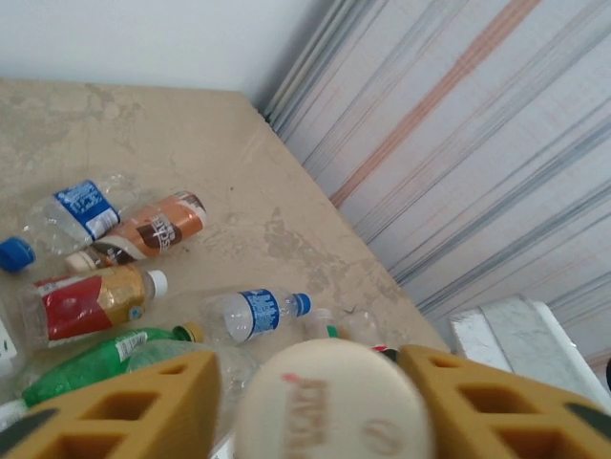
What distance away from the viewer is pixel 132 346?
34.0cm

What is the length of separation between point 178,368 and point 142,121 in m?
0.602

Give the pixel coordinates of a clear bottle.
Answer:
(254, 314)

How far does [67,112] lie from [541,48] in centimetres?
71.5

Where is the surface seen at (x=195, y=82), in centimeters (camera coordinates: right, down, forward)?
(-21.4, -28.9, 74.3)

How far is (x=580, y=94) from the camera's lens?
0.554 metres

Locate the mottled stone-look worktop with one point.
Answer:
[144, 124]

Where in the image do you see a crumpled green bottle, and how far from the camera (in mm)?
[86, 368], 307 mm

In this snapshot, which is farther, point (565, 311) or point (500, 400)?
point (565, 311)

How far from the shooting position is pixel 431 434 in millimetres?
67

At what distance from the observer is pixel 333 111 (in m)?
0.802

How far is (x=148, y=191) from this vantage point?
51.9 centimetres

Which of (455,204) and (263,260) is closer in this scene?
(263,260)

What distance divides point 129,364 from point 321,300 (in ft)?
1.044

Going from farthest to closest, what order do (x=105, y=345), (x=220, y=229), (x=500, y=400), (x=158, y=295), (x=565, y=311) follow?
(x=565, y=311) > (x=220, y=229) > (x=158, y=295) > (x=105, y=345) > (x=500, y=400)

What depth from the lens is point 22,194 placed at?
0.413 m

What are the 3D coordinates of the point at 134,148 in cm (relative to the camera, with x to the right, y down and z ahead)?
(-25.1, -11.7, 55.4)

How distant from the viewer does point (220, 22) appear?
2.169 ft

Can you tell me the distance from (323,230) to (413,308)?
230mm

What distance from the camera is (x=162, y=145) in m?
0.592
